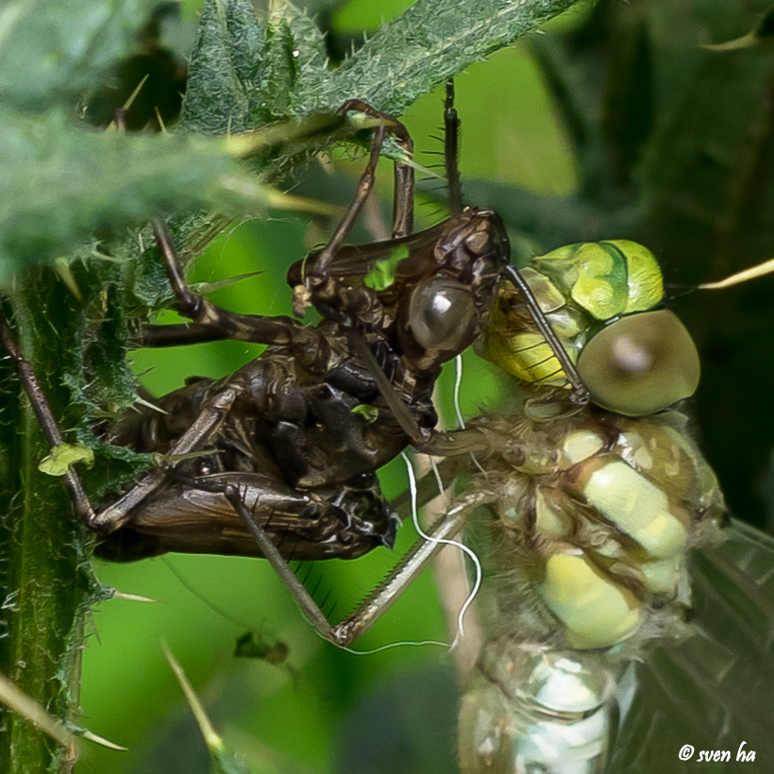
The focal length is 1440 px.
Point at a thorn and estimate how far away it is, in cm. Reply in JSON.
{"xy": [135, 597], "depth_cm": 6.0}
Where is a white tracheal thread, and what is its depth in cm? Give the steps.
Position in the image: (447, 543)
Edges: (402, 452), (464, 633)
Span in the image = √((464 − 402)² + (633 − 452)²) = 191 px
Actual span ≈ 1.0 cm
Depth = focal length × actual span / span in the image = 1440 × 1.0 / 191 = 7.5 cm
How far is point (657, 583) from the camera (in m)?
0.076
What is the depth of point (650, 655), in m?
0.080
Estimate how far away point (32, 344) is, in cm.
5.4
